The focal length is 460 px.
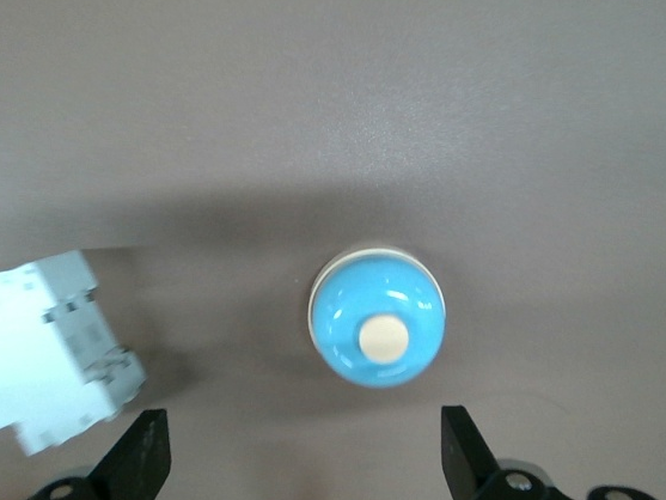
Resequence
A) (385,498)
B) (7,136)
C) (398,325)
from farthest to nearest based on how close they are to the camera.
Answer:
(385,498)
(7,136)
(398,325)

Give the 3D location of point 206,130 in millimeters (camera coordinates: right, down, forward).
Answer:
(-59, -56, 216)

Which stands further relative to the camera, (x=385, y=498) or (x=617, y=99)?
(x=385, y=498)

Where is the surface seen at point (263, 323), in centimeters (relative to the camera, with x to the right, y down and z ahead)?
(-3.5, 3.7, 23.1)

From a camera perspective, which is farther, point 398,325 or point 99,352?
point 99,352

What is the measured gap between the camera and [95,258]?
225 mm

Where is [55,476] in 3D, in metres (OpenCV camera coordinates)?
(-0.146, 0.120, 0.243)

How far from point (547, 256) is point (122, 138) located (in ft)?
0.694

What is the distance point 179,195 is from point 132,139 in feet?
0.111

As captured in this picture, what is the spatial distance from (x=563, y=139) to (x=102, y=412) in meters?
0.243

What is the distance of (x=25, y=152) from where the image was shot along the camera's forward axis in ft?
0.712

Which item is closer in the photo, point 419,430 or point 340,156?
point 340,156

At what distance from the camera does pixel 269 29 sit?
0.686 ft

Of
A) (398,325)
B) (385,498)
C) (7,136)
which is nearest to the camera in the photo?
(398,325)

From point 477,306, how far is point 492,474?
125mm

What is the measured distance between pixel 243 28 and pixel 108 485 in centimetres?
18.6

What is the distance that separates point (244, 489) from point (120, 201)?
0.162m

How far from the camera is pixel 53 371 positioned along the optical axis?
0.198 m

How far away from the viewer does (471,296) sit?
22.9cm

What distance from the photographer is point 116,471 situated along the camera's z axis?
4.51 inches

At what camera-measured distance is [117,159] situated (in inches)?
8.58

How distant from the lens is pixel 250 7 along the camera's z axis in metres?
0.207

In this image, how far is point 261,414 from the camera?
0.239 m
